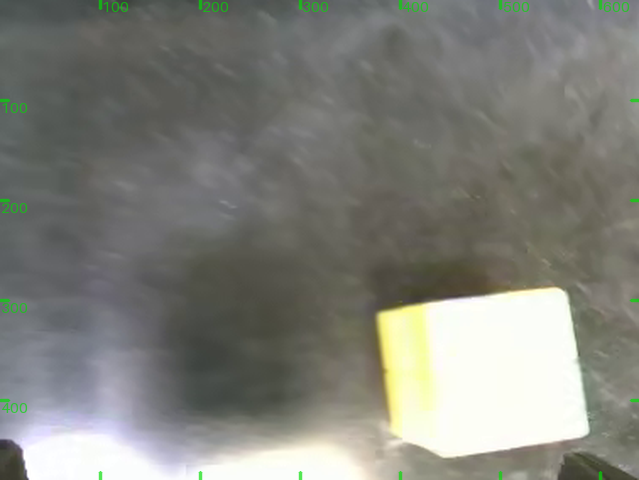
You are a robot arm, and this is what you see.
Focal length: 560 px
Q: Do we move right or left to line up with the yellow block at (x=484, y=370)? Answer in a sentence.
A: To grasp the yellow block at (x=484, y=370), the jaws have to slide right.
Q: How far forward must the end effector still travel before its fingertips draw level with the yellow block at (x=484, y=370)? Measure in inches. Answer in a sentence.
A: The approach depth from the fingertips to the yellow block at (x=484, y=370) is about 2.9 in.
